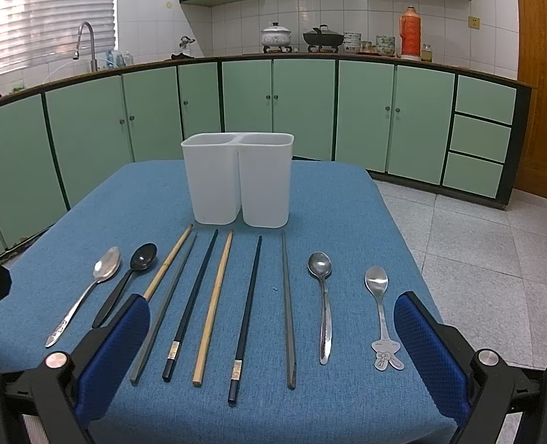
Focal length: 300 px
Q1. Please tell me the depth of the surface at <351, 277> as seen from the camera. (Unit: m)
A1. 0.333

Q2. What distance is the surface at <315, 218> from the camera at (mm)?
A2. 450

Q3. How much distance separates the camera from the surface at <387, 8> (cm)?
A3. 170.8

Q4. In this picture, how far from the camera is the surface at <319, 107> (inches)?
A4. 72.7

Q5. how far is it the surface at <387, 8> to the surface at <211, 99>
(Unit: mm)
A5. 1523

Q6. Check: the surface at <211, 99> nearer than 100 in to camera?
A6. yes

